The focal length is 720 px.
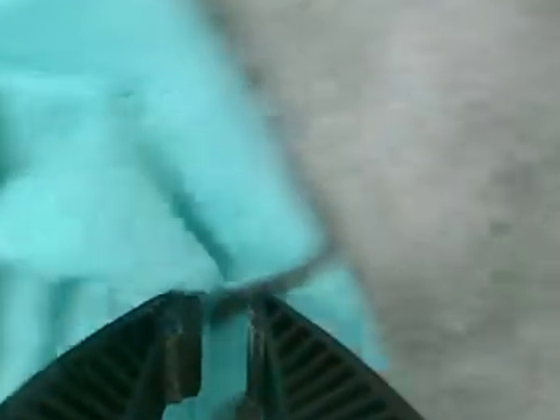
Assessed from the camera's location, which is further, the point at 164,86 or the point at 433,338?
the point at 433,338

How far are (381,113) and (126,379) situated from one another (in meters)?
0.064

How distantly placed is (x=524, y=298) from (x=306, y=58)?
64mm

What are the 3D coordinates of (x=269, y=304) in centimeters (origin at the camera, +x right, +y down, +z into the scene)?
(-0.2, 1.7, 12.6)

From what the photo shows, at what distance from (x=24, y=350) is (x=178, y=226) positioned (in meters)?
0.037

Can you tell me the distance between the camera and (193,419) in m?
0.135

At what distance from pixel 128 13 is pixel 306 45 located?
0.031 m

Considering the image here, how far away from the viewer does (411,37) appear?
127 mm

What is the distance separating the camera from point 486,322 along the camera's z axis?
0.471 feet

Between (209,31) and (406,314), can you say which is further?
(406,314)

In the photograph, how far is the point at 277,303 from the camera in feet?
0.409

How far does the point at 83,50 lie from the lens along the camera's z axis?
12.0cm

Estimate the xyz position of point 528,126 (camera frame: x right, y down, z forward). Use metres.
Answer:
(0.046, -0.016, 0.135)

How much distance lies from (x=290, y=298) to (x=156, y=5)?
0.186 feet

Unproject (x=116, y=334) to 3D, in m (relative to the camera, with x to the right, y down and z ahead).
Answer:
(-0.026, 0.020, 0.113)

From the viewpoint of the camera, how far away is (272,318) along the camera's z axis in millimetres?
121

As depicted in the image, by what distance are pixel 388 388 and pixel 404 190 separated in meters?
0.043

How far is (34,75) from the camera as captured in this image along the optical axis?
121 millimetres

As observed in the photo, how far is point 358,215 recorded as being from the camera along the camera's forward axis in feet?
0.438

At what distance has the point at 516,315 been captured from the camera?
14.4cm

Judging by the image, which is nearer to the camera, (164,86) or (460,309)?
(164,86)
